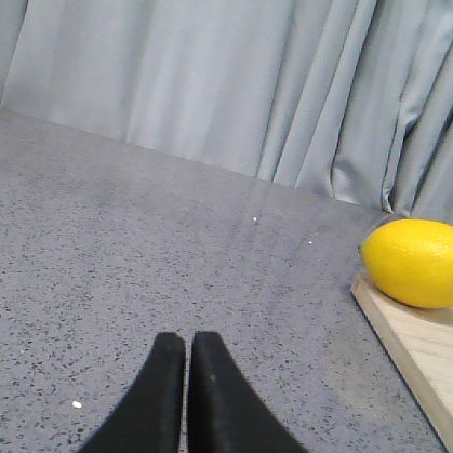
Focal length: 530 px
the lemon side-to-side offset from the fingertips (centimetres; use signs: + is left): -17.1
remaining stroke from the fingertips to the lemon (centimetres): 24.7
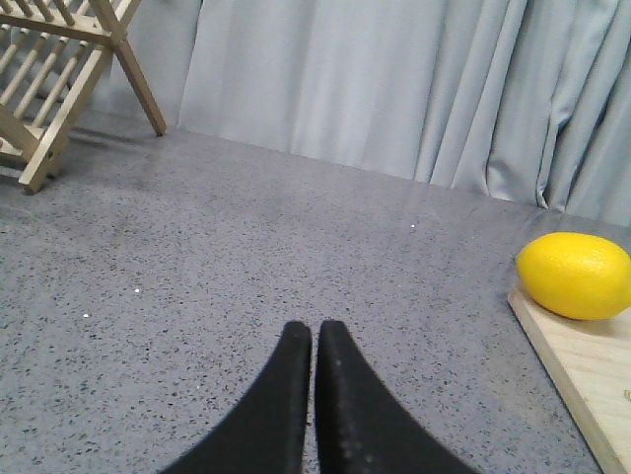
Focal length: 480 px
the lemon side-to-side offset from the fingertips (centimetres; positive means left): -19.4
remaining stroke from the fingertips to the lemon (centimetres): 22.4
